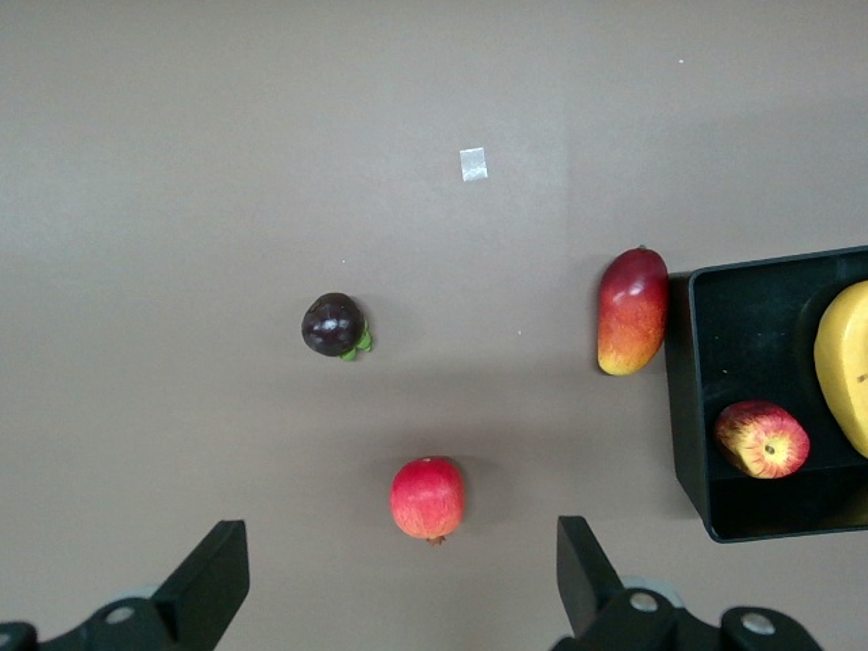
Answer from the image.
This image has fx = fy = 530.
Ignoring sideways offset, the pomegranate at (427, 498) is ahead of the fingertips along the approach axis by 33 cm.
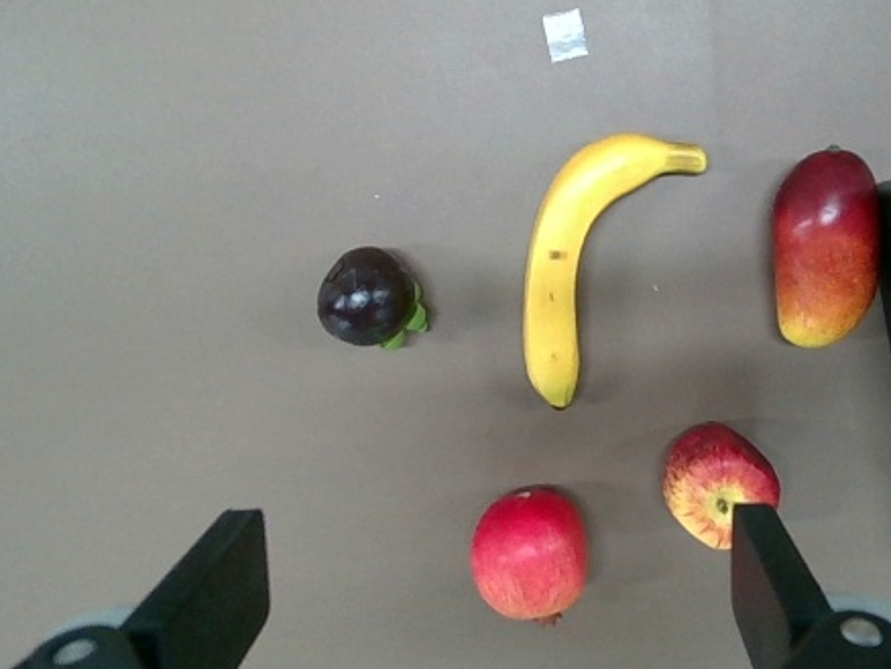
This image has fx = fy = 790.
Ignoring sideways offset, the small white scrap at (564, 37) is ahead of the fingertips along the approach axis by 35 cm.
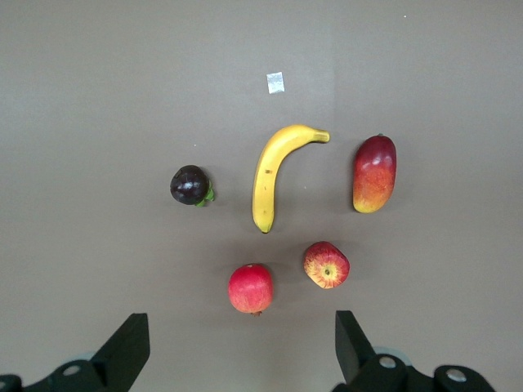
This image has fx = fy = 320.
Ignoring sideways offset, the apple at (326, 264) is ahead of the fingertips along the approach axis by 32 cm.
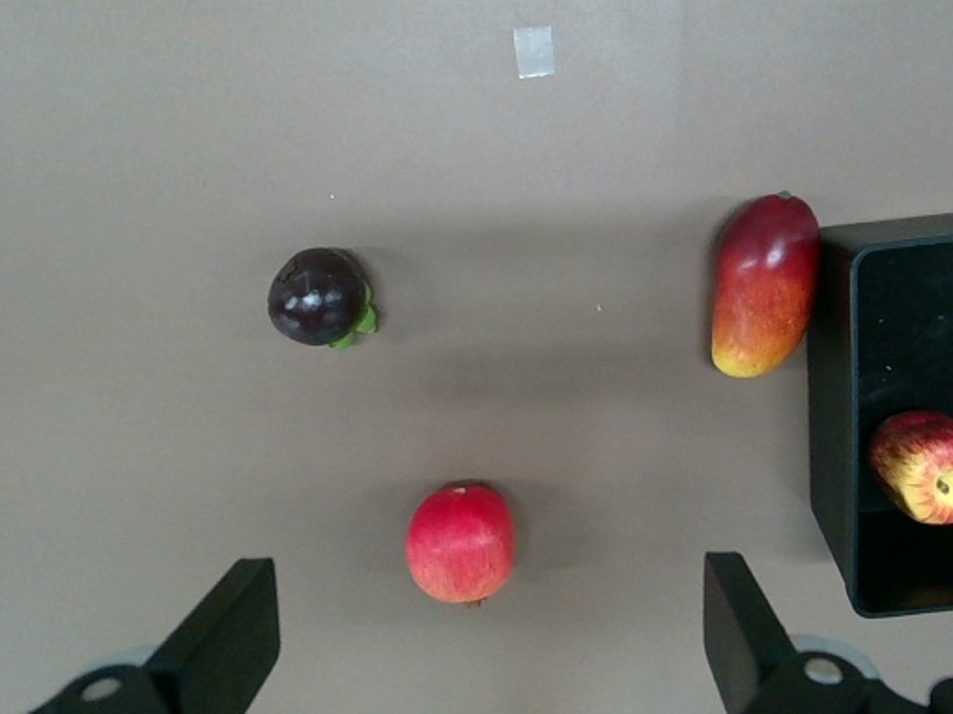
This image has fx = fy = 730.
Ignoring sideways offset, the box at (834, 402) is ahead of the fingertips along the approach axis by 29 cm.
